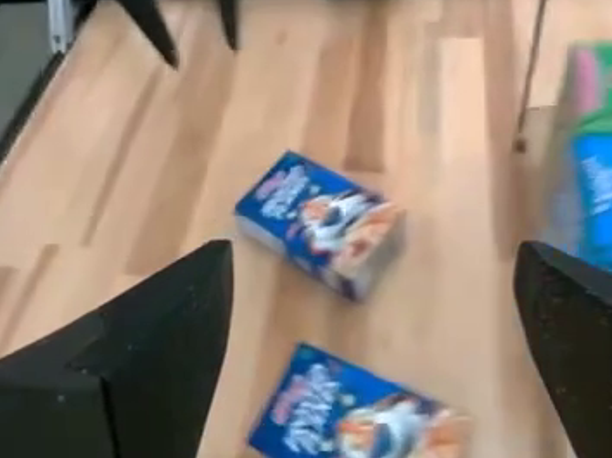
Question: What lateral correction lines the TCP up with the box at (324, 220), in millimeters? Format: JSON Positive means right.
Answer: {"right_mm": -13}

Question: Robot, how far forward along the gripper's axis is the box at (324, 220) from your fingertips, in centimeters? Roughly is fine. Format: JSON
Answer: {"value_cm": 30}

